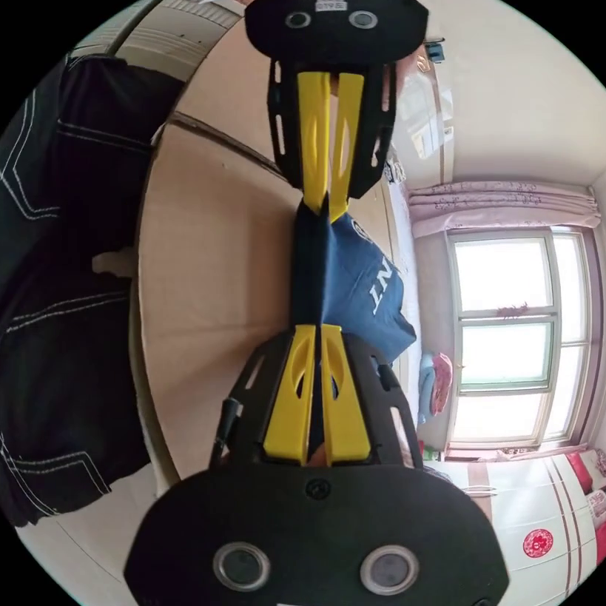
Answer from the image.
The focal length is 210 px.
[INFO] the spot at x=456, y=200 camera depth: 2.370 m
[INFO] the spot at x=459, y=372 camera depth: 2.580 m
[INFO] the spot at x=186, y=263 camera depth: 0.192 m
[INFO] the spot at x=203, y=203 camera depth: 0.212 m
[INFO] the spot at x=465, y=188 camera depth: 2.282 m
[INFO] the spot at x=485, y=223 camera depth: 2.216 m
